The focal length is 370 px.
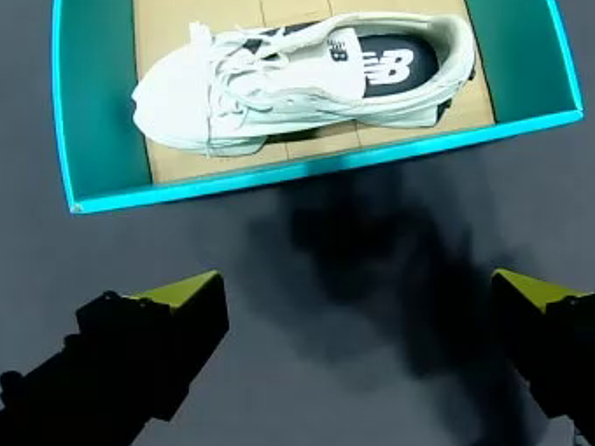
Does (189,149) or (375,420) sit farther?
(375,420)

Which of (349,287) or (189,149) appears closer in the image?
(189,149)

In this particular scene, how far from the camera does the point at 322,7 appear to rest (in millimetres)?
316

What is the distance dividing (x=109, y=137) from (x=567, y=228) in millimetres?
478

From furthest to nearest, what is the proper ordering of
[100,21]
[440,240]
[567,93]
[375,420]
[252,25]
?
[375,420] → [440,240] → [252,25] → [100,21] → [567,93]

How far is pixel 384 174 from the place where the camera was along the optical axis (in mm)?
347

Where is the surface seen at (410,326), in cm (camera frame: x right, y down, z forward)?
(11.5, 11.4, 37.4)

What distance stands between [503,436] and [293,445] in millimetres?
280

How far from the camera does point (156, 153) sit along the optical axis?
352mm

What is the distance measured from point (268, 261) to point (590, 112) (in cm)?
40.1

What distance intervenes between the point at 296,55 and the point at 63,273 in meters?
0.381

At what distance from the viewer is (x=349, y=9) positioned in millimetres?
314

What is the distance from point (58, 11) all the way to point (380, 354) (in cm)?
43.7

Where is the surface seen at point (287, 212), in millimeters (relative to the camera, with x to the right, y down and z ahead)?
(-9, -10, 360)

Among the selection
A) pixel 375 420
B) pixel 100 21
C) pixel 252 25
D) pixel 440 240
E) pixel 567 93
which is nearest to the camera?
pixel 567 93

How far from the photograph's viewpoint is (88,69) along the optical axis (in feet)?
0.823

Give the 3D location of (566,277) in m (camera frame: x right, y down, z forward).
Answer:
(0.309, 0.082, 0.355)

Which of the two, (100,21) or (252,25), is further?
(252,25)

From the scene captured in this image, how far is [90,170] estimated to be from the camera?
0.250 meters

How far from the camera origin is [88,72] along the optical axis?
0.252m

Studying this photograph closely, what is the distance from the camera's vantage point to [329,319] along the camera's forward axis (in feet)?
1.238

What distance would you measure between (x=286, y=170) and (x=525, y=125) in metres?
0.153

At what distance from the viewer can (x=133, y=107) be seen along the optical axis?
0.333m
